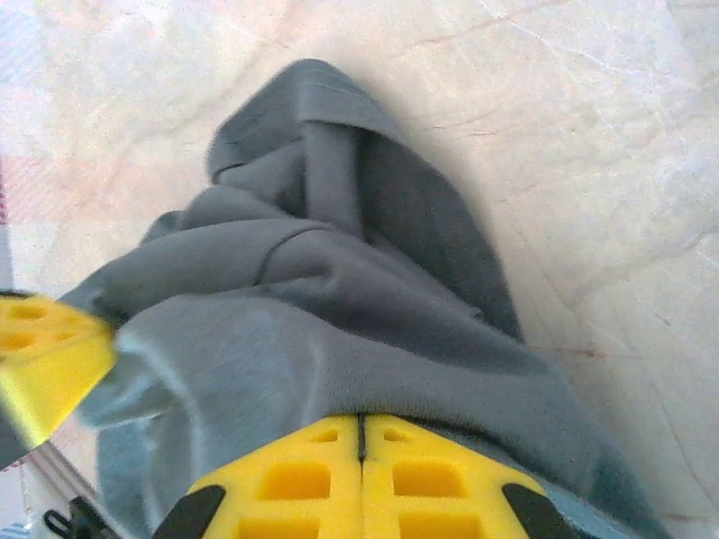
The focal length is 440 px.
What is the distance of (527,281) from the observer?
0.151 meters

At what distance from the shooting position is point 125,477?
22.9 cm

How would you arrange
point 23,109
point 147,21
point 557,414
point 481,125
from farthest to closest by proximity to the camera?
point 23,109
point 147,21
point 481,125
point 557,414

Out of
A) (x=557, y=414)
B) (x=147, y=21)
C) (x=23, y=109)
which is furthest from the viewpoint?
(x=23, y=109)

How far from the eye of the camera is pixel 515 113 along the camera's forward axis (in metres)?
0.147

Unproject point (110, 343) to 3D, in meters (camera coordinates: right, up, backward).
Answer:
(-0.091, -0.027, -0.163)

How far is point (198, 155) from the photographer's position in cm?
26.1

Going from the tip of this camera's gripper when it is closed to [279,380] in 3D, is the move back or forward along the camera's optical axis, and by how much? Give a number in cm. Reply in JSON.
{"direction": "forward", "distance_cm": 2.1}

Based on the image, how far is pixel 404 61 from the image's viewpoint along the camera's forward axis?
6.67 inches

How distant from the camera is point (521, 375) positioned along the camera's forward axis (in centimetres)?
12.5

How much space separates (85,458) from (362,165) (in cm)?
46.5

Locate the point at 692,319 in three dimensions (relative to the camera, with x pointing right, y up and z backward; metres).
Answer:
(0.096, -0.014, -0.124)

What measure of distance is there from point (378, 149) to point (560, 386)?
0.336 feet

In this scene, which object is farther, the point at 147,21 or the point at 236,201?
the point at 147,21

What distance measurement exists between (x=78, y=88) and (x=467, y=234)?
352 mm

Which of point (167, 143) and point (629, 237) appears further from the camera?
point (167, 143)

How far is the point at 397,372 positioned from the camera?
9.8cm

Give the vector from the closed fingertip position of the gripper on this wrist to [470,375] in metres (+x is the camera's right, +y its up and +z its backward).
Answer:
(0.027, 0.009, -0.017)

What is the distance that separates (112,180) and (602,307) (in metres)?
0.337

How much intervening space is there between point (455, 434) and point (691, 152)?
0.330ft

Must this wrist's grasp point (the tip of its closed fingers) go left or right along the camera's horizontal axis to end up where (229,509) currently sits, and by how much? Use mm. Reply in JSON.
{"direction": "left", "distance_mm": 18}

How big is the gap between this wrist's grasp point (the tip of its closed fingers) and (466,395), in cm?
2.6

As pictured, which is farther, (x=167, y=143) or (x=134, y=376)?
(x=167, y=143)

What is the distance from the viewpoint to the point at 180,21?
25.5 cm

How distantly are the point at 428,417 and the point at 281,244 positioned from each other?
0.077 meters

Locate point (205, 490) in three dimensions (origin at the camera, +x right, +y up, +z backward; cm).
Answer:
(-2.1, -3.2, -6.3)

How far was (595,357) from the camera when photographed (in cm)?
14.1
